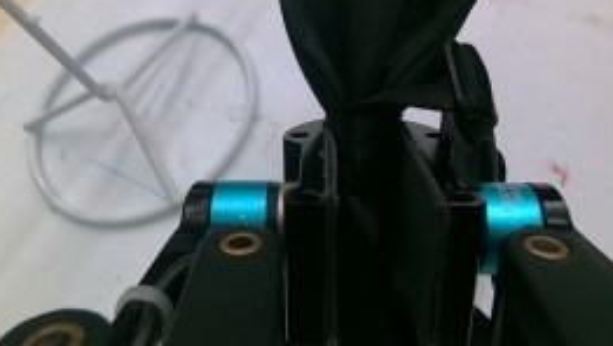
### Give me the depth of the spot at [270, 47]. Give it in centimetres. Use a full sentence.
Relative to the camera, the spot at [270, 47] sits at a depth of 29.4 centimetres.

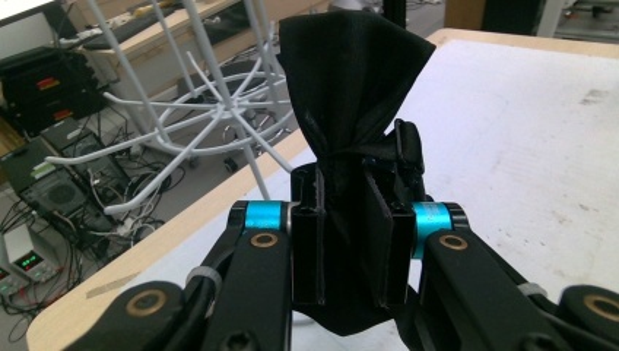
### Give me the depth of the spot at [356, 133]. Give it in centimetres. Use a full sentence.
Relative to the camera, the spot at [356, 133] sits at a depth of 8.4 centimetres.

